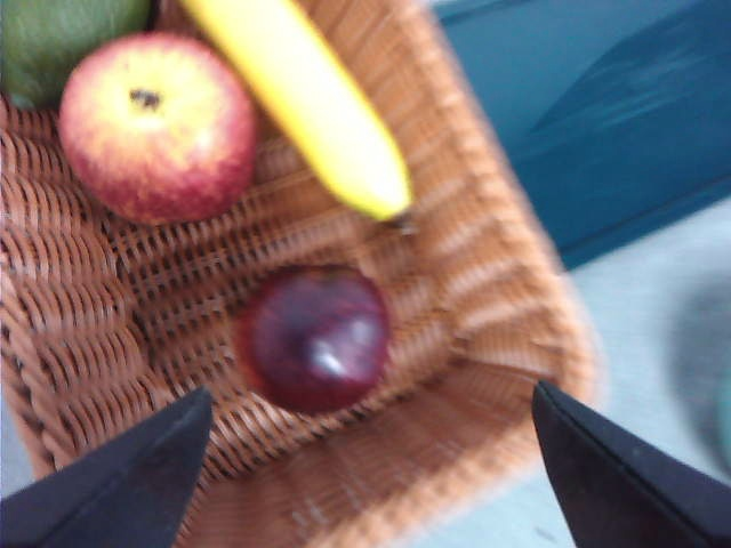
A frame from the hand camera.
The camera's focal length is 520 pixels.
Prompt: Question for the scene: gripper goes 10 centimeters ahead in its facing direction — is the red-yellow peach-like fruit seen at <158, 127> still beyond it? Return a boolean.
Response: false

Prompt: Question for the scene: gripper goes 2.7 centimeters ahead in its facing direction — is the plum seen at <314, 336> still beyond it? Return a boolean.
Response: true

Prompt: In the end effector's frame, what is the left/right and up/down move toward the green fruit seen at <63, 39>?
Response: left 11.9 centimeters / up 8.6 centimeters

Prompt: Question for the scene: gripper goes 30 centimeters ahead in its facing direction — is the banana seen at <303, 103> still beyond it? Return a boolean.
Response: false

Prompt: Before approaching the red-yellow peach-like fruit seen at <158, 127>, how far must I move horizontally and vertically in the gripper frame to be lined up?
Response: left 7.4 centimeters / up 5.6 centimeters

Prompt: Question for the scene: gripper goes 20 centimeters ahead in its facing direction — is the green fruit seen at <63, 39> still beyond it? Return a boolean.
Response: false

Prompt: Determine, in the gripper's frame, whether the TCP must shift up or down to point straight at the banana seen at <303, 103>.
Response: up

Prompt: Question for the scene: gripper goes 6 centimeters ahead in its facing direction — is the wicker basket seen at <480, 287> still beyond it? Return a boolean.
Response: true

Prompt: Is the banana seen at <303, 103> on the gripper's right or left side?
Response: left

